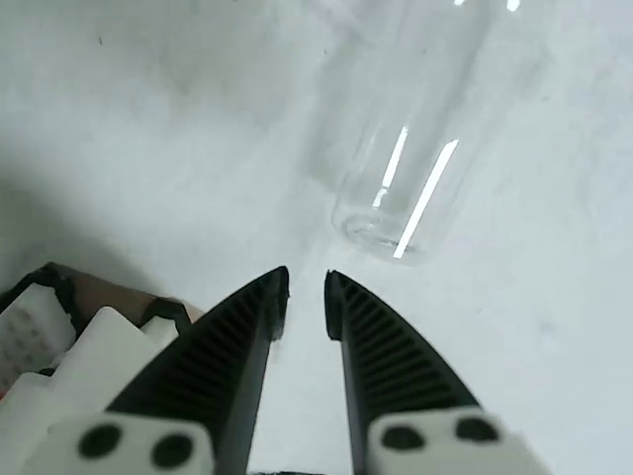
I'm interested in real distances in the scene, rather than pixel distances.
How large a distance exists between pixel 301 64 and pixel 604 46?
11.3cm

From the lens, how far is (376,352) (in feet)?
0.333

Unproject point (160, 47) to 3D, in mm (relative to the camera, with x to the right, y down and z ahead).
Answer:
(-61, -70, 165)

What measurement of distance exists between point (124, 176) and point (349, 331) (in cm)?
12.6

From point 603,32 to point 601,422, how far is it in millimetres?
207

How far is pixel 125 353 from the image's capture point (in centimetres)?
19.2

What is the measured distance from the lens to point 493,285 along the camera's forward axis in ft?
0.687

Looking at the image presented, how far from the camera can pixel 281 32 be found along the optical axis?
0.535 feet

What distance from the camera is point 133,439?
2.84 inches

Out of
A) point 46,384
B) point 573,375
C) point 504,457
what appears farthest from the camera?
point 573,375

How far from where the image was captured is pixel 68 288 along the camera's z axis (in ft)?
0.688

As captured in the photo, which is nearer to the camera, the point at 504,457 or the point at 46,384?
the point at 504,457

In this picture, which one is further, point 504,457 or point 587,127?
point 587,127

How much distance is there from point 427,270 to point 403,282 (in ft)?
0.041

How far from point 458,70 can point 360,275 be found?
0.312ft

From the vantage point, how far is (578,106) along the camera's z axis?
0.174m

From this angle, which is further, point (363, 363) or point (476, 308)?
point (476, 308)

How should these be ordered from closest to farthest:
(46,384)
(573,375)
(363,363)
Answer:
1. (363,363)
2. (46,384)
3. (573,375)

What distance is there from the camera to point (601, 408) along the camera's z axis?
0.246 m

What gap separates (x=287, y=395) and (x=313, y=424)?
25 millimetres

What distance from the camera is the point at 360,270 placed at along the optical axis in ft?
0.673

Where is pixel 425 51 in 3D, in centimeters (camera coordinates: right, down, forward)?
(3.7, -6.9, 16.6)

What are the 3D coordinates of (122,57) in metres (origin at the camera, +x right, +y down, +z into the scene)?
(-0.076, -0.067, 0.167)
